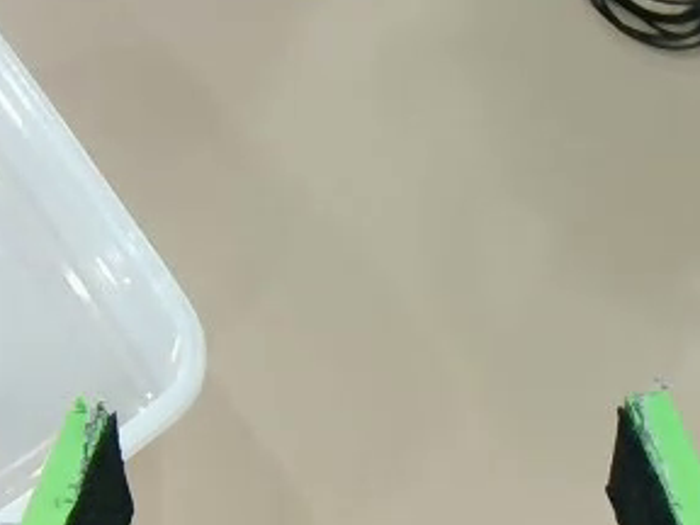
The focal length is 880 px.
the surface at <460, 441> range from camera: 51.9 centimetres
shallower of the surface at <261, 453> and the surface at <300, 23>: The surface at <261, 453>
the surface at <482, 190> distance from viewpoint: 59.4 centimetres
the surface at <567, 346> distance from viewpoint: 55.7 centimetres
direct distance the surface at <300, 23>–the surface at <261, 453>: 31.3 centimetres
distance the surface at <215, 159> to the surface at <567, 346>: 25.9 centimetres
true distance the surface at <343, 122> to the surface at <482, 190>: 10.6 centimetres
